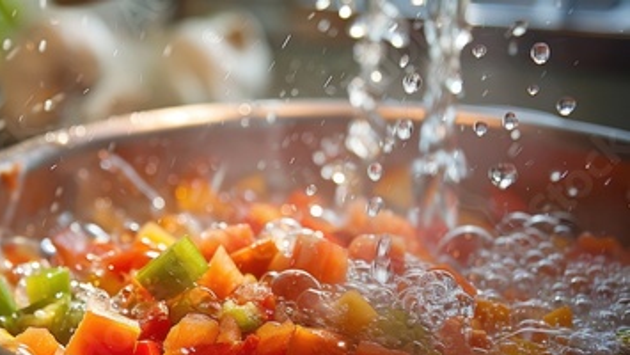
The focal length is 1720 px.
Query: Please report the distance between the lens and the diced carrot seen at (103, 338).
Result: 0.450 m
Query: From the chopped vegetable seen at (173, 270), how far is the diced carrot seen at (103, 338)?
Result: 0.038 m
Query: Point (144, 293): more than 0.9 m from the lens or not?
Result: no
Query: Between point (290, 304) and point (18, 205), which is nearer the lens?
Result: point (290, 304)
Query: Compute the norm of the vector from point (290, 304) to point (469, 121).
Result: 0.148 m
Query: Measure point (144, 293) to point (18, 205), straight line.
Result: 0.082 m
